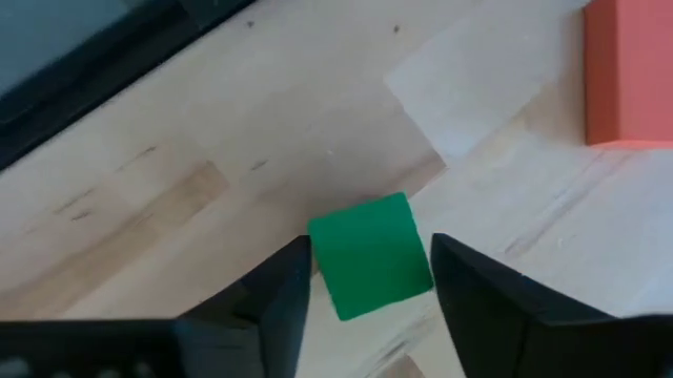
- real distance the green cube seen at (370, 255) to pixel (522, 83): 100 mm
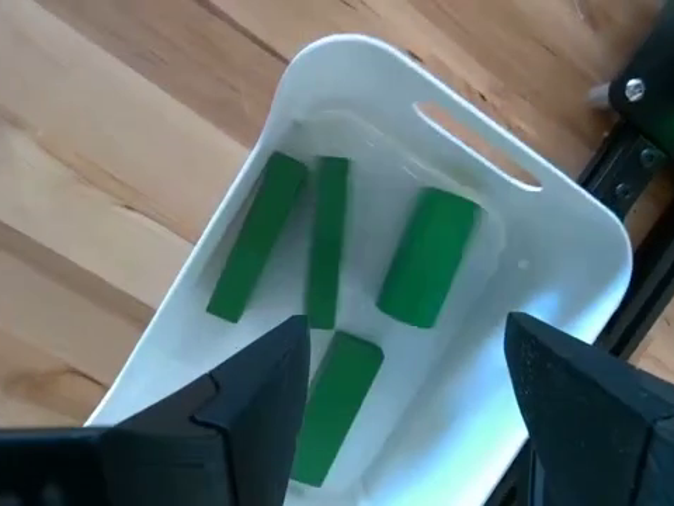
- real distance the white bin seen at (375, 338) to pixel (243, 270): 76 mm
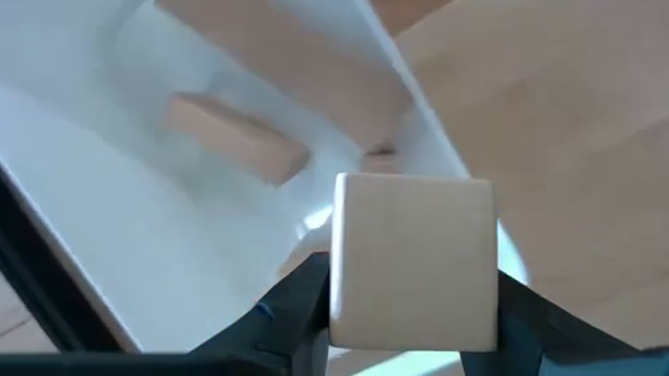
- real distance the plain wood cube seen at (412, 265) to pixel (249, 215): 161 mm
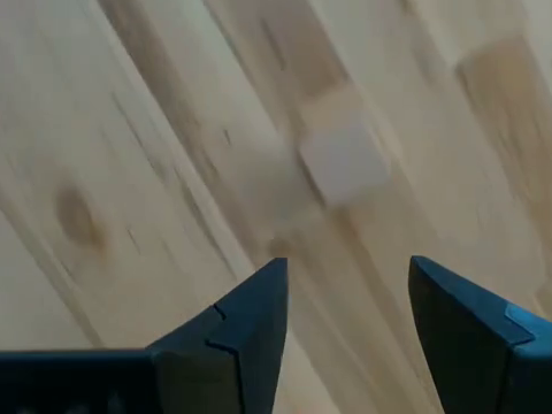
- real distance pixel (513, 315) to the plain cube seen at (342, 163): 127 mm
